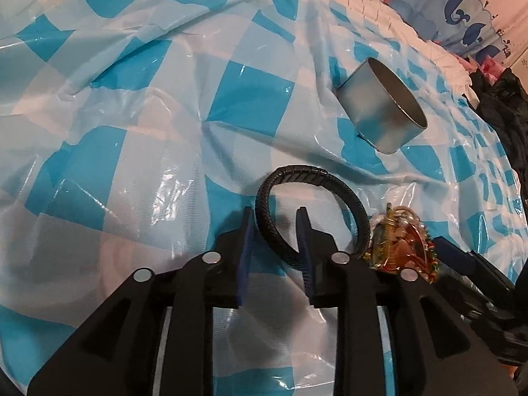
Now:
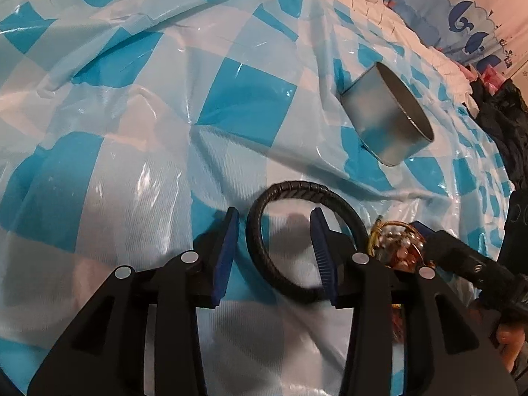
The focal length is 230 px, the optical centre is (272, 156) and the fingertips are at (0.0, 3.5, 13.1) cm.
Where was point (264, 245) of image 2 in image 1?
[272, 220]
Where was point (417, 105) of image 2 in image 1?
[412, 97]
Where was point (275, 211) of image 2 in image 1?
[281, 191]
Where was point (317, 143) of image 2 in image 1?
[315, 133]
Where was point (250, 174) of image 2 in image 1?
[257, 160]
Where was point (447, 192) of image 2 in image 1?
[445, 178]
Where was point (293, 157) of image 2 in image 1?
[295, 146]
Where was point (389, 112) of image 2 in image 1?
[382, 104]
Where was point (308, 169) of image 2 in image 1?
[308, 156]
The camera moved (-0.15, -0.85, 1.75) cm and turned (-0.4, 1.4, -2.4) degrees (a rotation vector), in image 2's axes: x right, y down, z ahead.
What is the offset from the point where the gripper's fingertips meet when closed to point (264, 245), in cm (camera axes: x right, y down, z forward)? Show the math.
In image 1: (272, 220)
Lens distortion: too large to triangulate
Estimated depth ≈ 11.1 cm
Right of the camera ≈ -0.4 cm
Down from the camera ≈ 4.5 cm
Offset = (right, down, depth) − fingertips = (-0.4, 4.5, 11.1) − (0.0, 3.5, 13.1) = (-0.4, 1.0, -2.0) cm
If I closed now, would that point be between the fingertips? yes
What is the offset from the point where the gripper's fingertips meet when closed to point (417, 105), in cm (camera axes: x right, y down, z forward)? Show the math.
In image 1: (412, 97)
Lens distortion: too large to triangulate
Estimated depth ≈ 22.4 cm
Right of the camera ≈ 17.0 cm
Down from the camera ≈ -6.0 cm
Offset = (right, down, depth) − fingertips = (17.0, -6.0, 22.4) − (0.0, 3.5, 13.1) = (17.0, -9.5, 9.3) cm
If I closed now, would that point be between the fingertips? no
